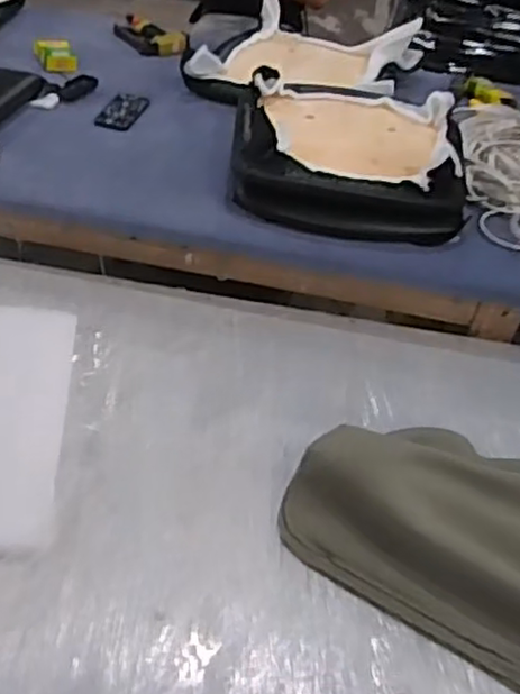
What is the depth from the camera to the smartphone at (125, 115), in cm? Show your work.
Edges: (94, 124), (149, 100)
Actual size across the view: about 13.8 cm
Size in the image = sqrt((149 - 94)^2 + (124 - 100)^2) = 60 px
Focal length: about 750 px
Distance from the camera = focal length * actual size / size in the image = 750 * 13.8 / 60 = 172.5 cm
